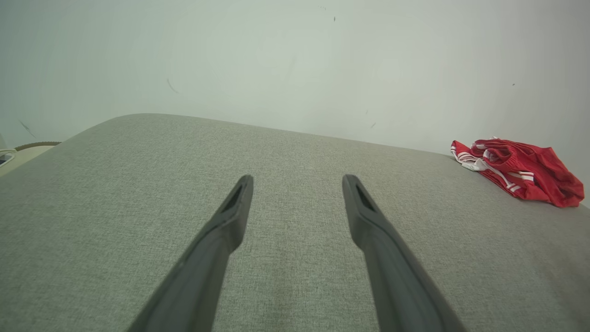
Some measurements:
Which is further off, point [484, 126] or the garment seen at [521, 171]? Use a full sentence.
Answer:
Looking at point [484, 126] and the garment seen at [521, 171], the one further back is point [484, 126].
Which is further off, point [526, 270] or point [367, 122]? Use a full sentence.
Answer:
Looking at point [526, 270] and point [367, 122], the one further back is point [367, 122].
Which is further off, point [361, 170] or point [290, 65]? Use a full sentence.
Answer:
Looking at point [361, 170] and point [290, 65], the one further back is point [290, 65].
